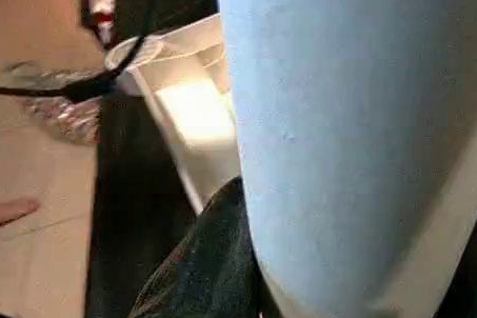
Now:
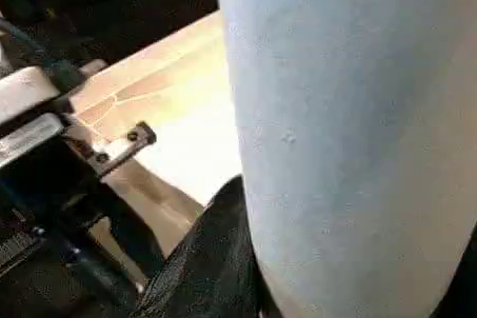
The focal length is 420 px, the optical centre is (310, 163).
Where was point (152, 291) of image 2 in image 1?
on the gripper
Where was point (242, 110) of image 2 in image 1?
on the gripper
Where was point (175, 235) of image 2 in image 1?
hidden
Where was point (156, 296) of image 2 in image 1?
on the gripper
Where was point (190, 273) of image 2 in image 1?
on the gripper
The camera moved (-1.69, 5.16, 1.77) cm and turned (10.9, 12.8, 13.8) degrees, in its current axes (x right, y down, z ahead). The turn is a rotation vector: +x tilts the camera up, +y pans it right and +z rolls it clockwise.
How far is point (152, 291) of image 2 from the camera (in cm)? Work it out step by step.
Same point in image 1: it moves with the camera, so can't triangulate
Depth: about 6.6 cm
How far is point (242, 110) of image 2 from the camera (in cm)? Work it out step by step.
Same point in image 1: it moves with the camera, so can't triangulate
Depth: about 5.8 cm
